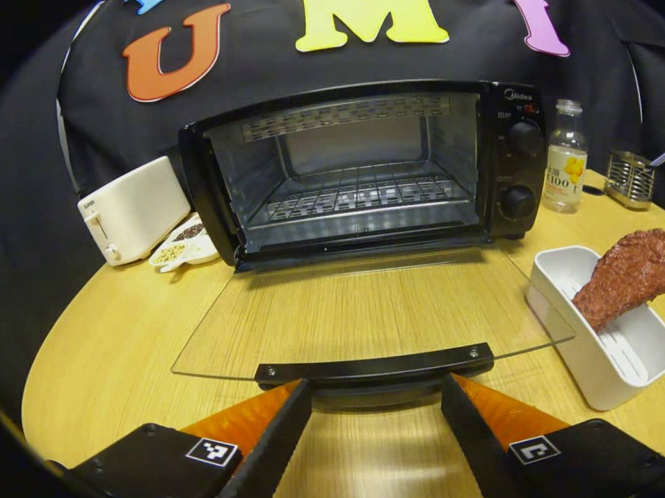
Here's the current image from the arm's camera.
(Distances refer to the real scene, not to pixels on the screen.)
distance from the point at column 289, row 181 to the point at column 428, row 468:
44.2 centimeters
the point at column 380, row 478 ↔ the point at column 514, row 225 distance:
26.3 centimeters
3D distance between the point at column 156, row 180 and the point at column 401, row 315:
49.6 centimeters
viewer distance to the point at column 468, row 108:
19.9 centimeters
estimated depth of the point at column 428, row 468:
10.6 centimeters
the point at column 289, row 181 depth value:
44.2 centimeters
